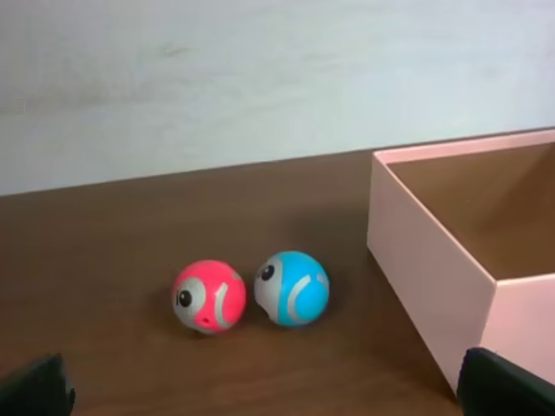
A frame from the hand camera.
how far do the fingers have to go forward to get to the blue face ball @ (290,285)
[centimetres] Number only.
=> 18.2
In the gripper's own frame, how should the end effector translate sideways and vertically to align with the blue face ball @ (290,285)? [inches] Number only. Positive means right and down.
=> (0.6, 3.9)
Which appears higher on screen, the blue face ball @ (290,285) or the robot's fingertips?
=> the blue face ball @ (290,285)
